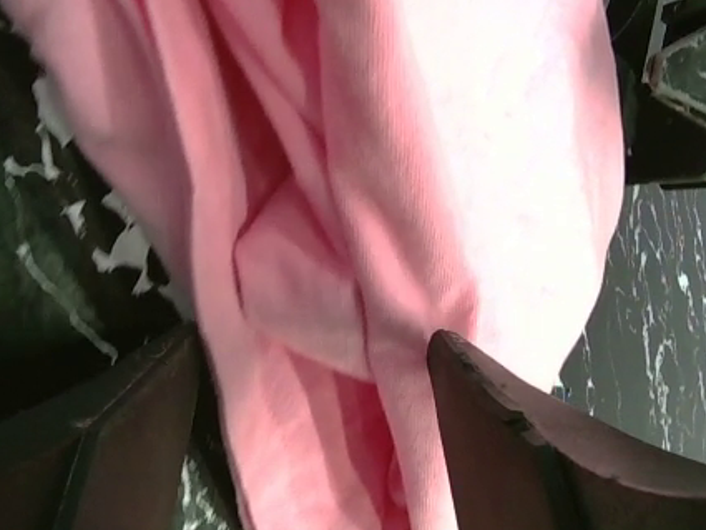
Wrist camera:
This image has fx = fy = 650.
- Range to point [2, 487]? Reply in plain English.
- Point [2, 487] is at a depth of 6.0 centimeters.
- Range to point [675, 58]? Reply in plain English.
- Point [675, 58] is at a depth of 21.3 centimeters.
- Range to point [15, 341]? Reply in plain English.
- Point [15, 341] is at a depth of 12.1 centimeters.
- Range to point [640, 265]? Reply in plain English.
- Point [640, 265] is at a depth of 42.1 centimeters.
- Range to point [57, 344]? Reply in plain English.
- Point [57, 344] is at a depth of 12.8 centimeters.
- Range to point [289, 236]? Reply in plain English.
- Point [289, 236] is at a depth of 14.4 centimeters.
